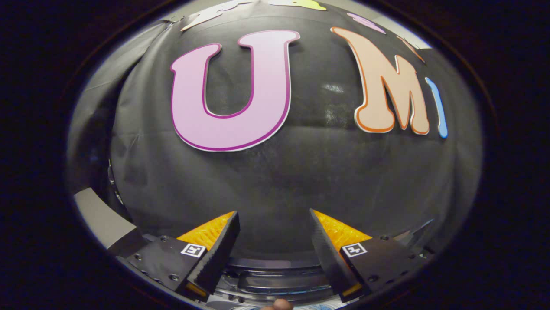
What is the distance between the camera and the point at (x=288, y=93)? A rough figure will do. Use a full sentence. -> Relative to the camera, the point at (x=288, y=93) sits at a depth of 8 inches.
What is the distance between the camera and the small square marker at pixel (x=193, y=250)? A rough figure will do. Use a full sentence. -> Relative to the camera, the small square marker at pixel (x=193, y=250) sits at a depth of 2 inches.
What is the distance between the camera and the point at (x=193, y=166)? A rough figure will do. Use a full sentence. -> Relative to the camera, the point at (x=193, y=166) sits at a depth of 11 inches.
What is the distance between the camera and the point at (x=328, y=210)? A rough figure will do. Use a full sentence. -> Relative to the camera, the point at (x=328, y=210) sits at a depth of 10 inches.
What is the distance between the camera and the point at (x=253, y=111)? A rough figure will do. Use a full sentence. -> Relative to the camera, the point at (x=253, y=111) sits at a depth of 9 inches.
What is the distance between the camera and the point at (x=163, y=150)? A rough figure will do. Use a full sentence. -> Relative to the camera, the point at (x=163, y=150) sits at a depth of 11 inches.
